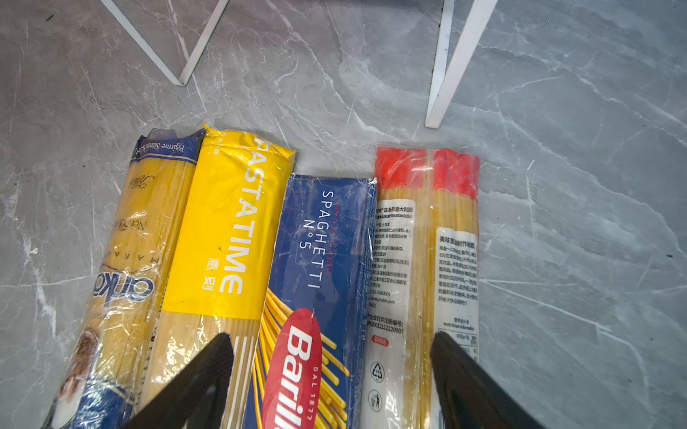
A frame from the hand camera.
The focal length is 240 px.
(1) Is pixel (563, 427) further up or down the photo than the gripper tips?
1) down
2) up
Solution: 1
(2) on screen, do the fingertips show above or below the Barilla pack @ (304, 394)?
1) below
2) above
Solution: 2
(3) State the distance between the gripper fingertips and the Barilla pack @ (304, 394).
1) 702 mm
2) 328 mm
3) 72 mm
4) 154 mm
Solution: 3
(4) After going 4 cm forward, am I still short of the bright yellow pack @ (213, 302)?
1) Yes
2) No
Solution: 1
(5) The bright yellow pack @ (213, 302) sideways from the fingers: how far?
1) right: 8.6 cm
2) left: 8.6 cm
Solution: 2
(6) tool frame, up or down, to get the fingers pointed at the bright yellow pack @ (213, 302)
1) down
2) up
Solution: 1
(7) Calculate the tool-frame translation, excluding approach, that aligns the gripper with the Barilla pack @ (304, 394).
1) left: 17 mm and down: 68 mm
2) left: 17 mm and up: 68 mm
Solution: 1
